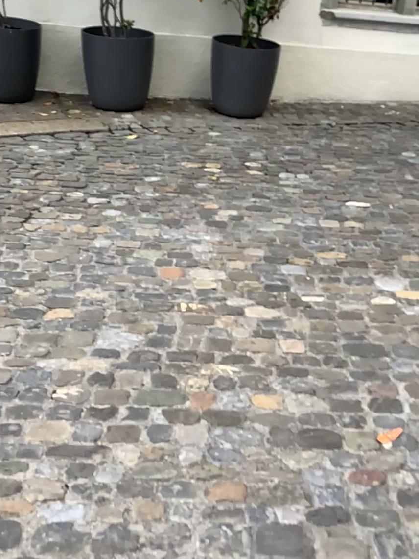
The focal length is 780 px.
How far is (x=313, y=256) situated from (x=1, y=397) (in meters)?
1.56

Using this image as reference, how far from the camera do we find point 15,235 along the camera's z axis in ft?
11.3

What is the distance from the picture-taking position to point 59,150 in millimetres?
4752

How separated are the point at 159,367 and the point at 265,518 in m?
0.74

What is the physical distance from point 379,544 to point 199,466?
499 millimetres

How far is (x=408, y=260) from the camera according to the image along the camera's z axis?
11.2ft

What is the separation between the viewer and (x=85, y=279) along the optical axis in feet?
10.1

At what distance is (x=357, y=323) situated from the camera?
283 centimetres

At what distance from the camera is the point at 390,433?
7.25 feet

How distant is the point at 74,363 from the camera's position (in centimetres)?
248

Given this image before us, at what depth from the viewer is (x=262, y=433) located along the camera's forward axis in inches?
86.2

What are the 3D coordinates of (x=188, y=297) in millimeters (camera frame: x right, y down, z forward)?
(-78, 68, 2955)

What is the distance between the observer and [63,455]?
2.07 meters

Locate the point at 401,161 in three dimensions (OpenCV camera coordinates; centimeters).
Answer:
(124, -76, 491)

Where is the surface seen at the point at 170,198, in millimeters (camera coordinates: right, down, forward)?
(-201, -419, 4005)
